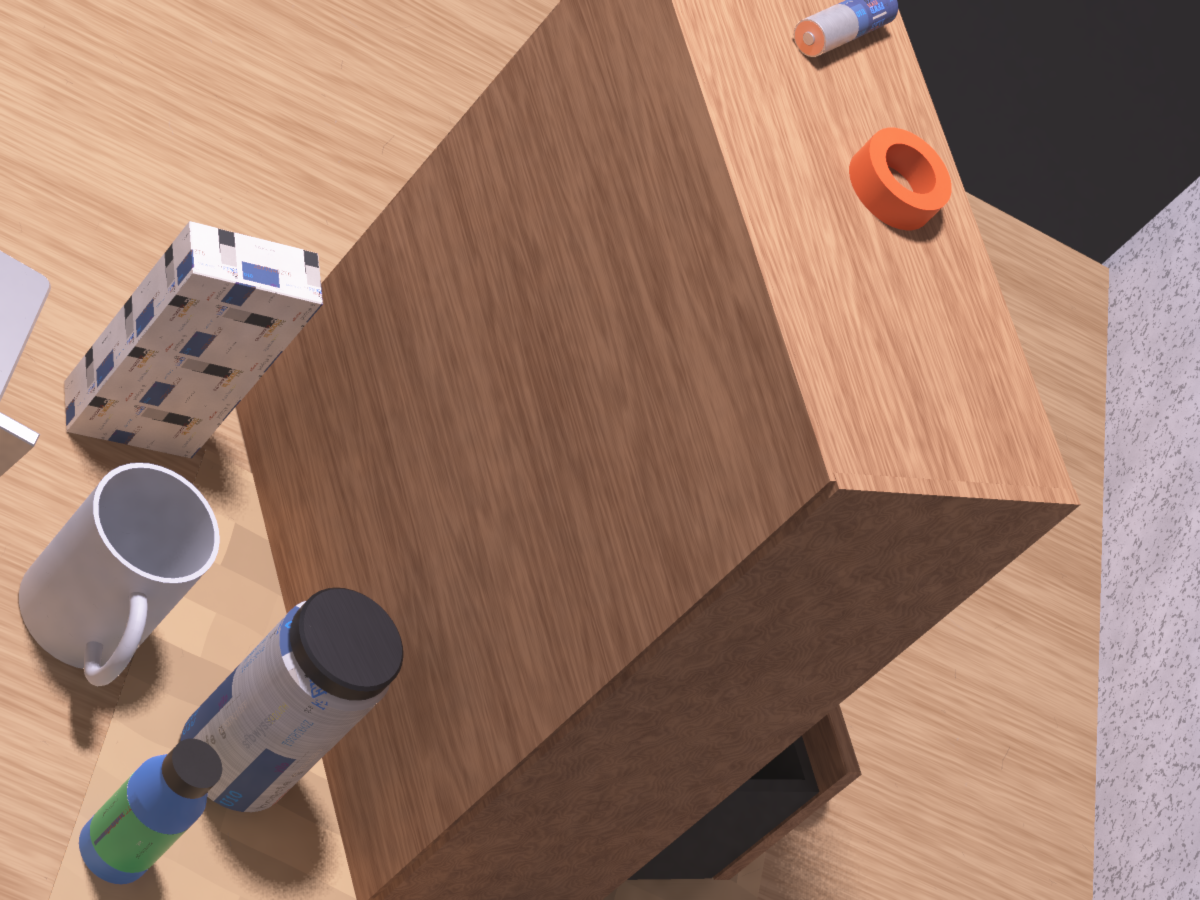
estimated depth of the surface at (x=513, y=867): 6.7 feet
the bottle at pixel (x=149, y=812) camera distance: 6.3 feet
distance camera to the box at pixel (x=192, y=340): 6.8 feet
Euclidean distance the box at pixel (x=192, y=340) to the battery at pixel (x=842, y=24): 1.4 feet
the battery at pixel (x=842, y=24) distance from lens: 6.2 feet
